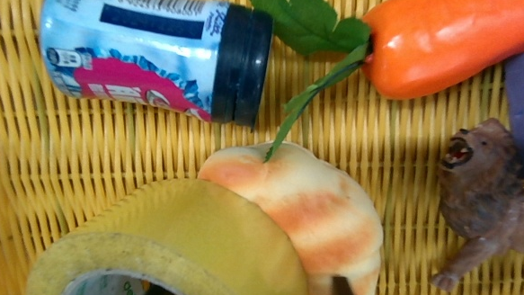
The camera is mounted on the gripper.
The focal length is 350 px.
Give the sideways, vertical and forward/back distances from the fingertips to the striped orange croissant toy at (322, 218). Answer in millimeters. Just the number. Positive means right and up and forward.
29, 39, -14
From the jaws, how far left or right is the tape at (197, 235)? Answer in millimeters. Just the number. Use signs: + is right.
-18
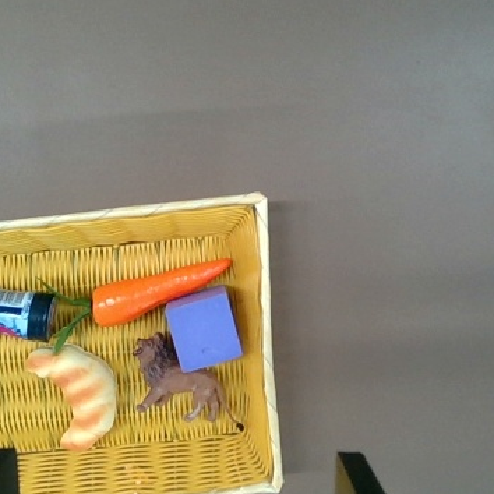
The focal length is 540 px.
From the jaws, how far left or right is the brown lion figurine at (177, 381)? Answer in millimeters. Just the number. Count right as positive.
-25
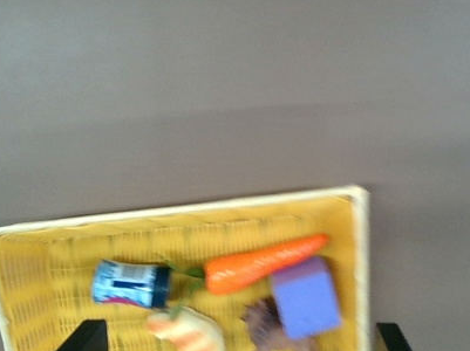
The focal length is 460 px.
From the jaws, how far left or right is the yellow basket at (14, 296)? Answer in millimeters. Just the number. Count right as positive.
-265
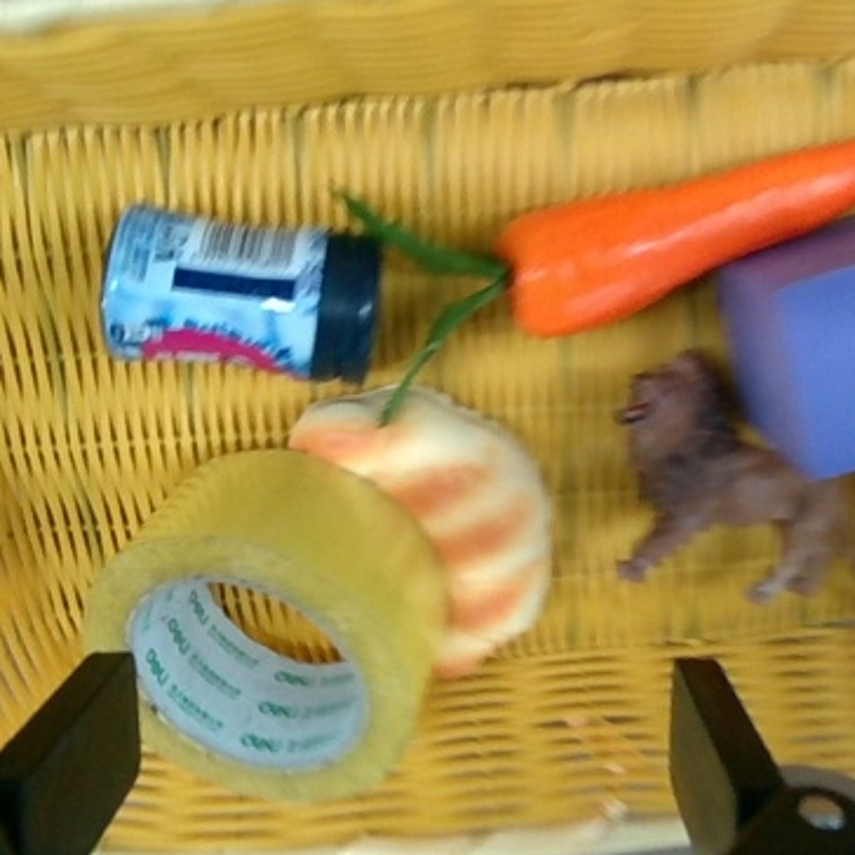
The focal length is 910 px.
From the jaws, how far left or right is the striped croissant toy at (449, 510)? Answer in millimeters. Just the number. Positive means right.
5
